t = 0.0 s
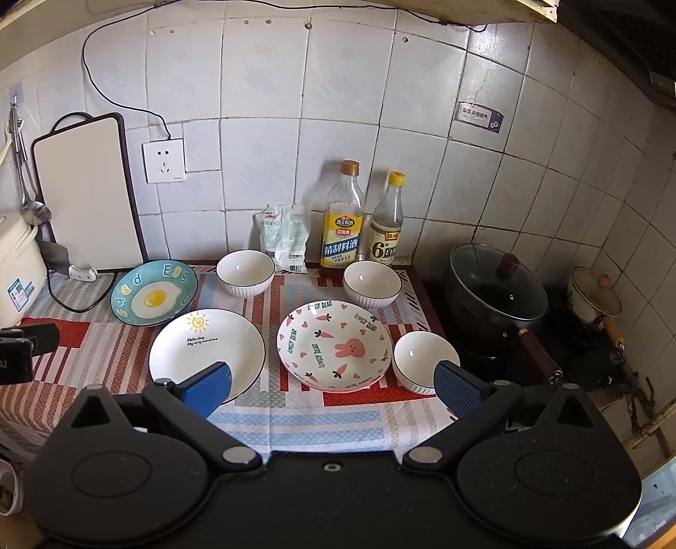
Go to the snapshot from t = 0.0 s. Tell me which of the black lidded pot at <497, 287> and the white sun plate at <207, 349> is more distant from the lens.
The black lidded pot
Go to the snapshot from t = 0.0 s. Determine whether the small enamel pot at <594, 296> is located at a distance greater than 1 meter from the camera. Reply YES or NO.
NO
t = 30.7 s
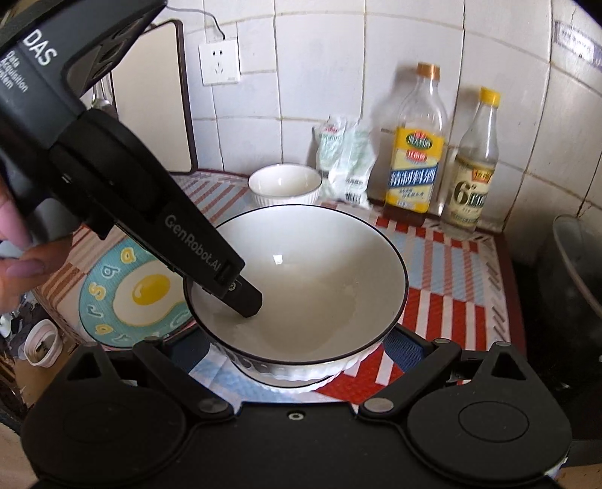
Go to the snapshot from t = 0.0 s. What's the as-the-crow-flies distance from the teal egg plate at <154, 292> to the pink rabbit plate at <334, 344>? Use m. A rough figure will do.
0.40 meters
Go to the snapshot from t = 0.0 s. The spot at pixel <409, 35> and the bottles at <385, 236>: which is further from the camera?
The bottles at <385, 236>
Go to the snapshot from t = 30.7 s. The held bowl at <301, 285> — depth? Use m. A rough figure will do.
0.16 meters
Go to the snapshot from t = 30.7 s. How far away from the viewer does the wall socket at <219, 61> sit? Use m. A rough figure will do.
0.41 meters
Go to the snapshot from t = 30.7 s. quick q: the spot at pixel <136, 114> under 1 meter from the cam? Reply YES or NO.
YES
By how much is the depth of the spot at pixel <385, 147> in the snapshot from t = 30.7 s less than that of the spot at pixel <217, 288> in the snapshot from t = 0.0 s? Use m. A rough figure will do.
0.21 meters
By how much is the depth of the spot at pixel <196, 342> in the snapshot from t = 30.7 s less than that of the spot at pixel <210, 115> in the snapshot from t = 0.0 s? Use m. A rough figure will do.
0.38 meters
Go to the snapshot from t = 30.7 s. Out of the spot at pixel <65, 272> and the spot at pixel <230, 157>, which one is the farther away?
The spot at pixel <230, 157>
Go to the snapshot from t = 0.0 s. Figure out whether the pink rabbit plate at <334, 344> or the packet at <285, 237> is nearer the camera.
The pink rabbit plate
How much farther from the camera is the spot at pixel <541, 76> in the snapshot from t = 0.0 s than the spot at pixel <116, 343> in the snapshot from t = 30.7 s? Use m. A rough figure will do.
0.20 meters
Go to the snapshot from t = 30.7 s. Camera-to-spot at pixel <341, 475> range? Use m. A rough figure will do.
0.04 meters
